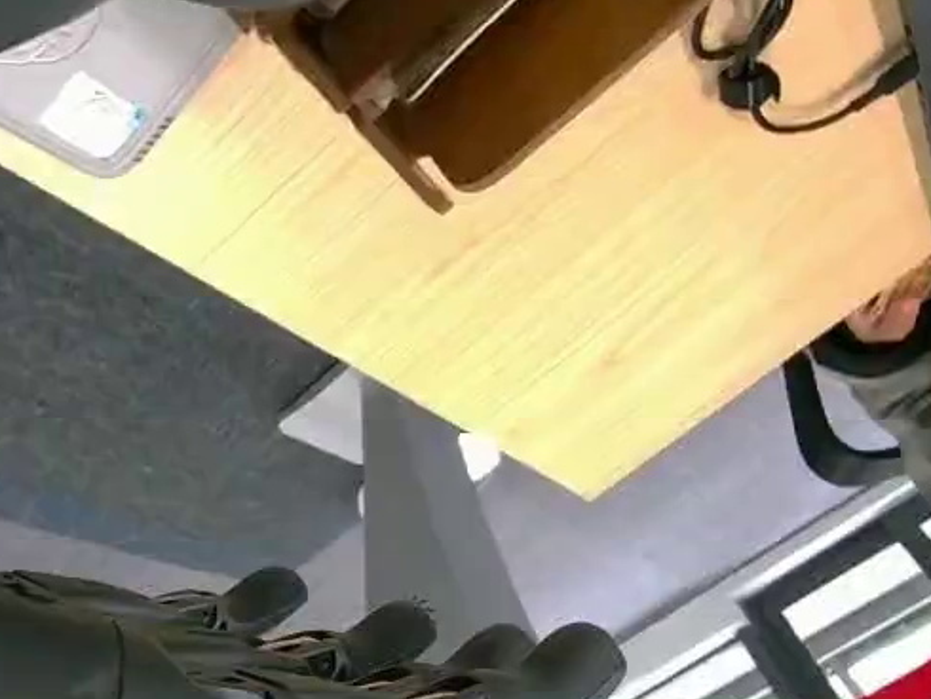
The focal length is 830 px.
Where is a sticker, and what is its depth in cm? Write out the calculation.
Position in the image: (90, 114)
Edge pixels: (75, 145), (109, 90)
Size in pixels = √((109 - 75)² + (145 - 90)²) = 65 px
True size ≈ 2.2 cm
Depth = focal length × true size / size in pixels = 830 × 2.2 / 65 = 28.1 cm
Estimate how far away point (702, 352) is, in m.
0.544
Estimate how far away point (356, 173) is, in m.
0.353
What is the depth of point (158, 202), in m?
0.332
